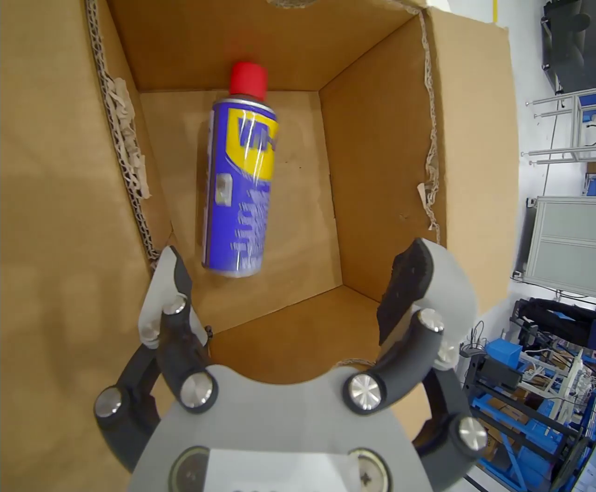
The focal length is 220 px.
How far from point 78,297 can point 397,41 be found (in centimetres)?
29.9

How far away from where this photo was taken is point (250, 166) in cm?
19.2

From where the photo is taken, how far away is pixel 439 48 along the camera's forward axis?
167 millimetres

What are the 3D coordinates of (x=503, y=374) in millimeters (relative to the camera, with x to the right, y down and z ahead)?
(1805, 1135, 1683)

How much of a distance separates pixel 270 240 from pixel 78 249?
0.694 ft

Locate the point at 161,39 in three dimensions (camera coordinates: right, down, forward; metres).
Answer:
(-0.098, -0.153, 0.158)

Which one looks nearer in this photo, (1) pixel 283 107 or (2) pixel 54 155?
(2) pixel 54 155

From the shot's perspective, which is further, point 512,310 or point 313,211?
point 512,310

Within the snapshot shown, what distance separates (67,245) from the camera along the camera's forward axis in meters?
0.095

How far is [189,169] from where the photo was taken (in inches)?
9.61

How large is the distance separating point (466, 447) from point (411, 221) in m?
0.191

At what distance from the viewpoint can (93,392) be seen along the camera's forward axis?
106 millimetres

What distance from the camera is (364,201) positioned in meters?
0.261

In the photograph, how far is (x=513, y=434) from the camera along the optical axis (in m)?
1.626

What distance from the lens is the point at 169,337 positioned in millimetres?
75

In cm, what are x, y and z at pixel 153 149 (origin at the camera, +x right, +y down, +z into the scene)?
(-14.2, -9.4, 22.7)

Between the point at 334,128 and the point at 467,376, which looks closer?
the point at 334,128

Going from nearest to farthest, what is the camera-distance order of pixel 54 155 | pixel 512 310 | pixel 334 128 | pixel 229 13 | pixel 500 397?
1. pixel 54 155
2. pixel 229 13
3. pixel 334 128
4. pixel 500 397
5. pixel 512 310

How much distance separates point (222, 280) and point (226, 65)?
0.232 meters

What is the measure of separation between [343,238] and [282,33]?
0.236 m

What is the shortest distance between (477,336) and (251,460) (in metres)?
2.946

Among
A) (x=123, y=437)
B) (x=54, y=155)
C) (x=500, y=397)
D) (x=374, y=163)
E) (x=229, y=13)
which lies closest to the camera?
(x=123, y=437)

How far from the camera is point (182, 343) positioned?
73mm
